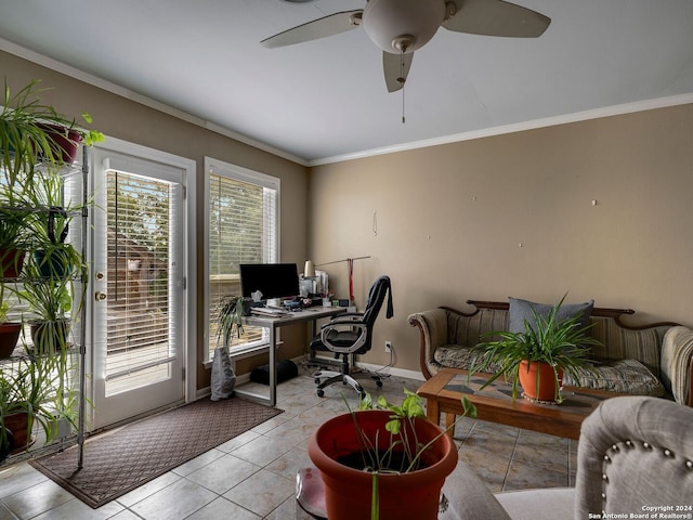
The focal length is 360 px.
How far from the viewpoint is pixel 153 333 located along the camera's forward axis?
2.89 metres

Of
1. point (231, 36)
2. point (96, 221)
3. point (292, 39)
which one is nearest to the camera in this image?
point (292, 39)

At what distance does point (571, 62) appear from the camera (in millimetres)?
2336

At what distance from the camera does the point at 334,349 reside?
10.8ft

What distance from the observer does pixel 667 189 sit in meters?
2.83

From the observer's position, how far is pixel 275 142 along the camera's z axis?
12.8ft

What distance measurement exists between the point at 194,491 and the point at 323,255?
2.95m

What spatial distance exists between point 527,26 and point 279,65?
5.12 feet

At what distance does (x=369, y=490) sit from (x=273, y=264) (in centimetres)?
330

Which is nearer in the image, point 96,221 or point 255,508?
point 255,508

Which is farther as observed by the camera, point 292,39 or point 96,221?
point 96,221

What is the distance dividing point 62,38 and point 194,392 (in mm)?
2695

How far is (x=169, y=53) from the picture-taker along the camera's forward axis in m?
2.23

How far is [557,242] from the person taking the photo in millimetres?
3215

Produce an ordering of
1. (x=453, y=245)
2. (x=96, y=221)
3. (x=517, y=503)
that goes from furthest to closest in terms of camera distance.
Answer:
1. (x=453, y=245)
2. (x=96, y=221)
3. (x=517, y=503)

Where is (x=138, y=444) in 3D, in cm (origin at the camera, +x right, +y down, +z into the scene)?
(-138, 122, 235)

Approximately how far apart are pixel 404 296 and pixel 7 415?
3198mm

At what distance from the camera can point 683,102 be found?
277 centimetres

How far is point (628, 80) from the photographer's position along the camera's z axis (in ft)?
8.44

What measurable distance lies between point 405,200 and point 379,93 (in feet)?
4.55

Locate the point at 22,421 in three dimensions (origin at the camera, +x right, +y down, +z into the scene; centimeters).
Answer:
(-158, 79, 174)

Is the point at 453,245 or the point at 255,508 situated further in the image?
the point at 453,245

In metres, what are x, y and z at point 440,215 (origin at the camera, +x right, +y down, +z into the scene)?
(0.98, -0.47, 3.75)
